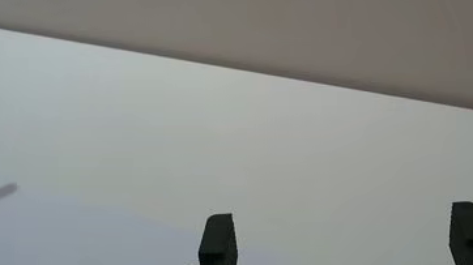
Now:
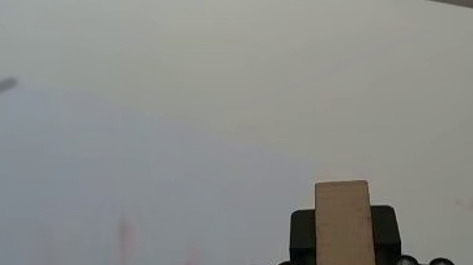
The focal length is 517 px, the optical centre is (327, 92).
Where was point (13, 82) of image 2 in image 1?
[14, 187]
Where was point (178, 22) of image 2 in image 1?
[164, 126]
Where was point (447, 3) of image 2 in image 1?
[410, 98]
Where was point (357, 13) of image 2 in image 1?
[327, 112]
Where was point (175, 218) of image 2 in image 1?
out of view
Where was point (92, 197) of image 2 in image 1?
out of view
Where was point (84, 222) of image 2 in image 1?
out of view
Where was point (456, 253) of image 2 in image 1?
out of view
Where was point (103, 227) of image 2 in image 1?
out of view
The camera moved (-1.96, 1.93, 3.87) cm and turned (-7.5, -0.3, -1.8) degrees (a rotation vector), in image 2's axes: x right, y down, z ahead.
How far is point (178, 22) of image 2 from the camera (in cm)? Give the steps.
Same point in image 1: (164, 126)
Lens distortion: small
With the camera's turn undone = (164, 126) rotated by (7.5, 0.3, 1.8) degrees = (167, 53)
Shift in y = 53 − 22 = 31 px
Pixels from centre = 53 − 92 = -39 px
Depth = (focal length × move down − pixels from centre × move ahead) / shift = (517 × 1.93 − (-39) × 3.87) / 31 = (997.81 − (-150.93)) / 31 = 1148.74 / 31 = 37.1 cm
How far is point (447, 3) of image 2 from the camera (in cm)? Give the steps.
Same point in image 1: (410, 98)
Lens distortion: small
With the camera's turn undone = (410, 98) rotated by (7.5, 0.3, 1.8) degrees = (414, 33)
Shift in x = 414 − 447 = -33 px
Pixels from centre = 414 − 327 = 87 px
Depth = (focal length × move right − pixels from centre × move ahead) / shift = (517 × (-1.96) − 87 × 3.87) / (-33) = (-1013.32 − 336.69) / (-33) = -1350.01 / (-33) = 40.9 cm
